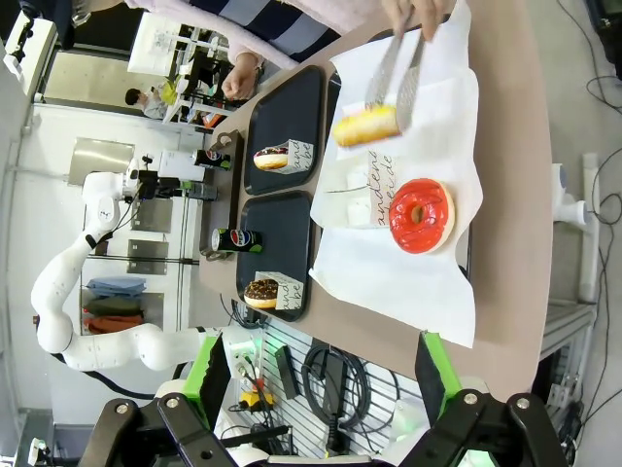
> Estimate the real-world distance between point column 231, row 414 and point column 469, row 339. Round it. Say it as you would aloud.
One hundred six centimetres.
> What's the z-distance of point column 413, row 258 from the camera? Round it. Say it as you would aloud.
Forty-five centimetres.
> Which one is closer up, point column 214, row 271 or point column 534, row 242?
Point column 534, row 242.
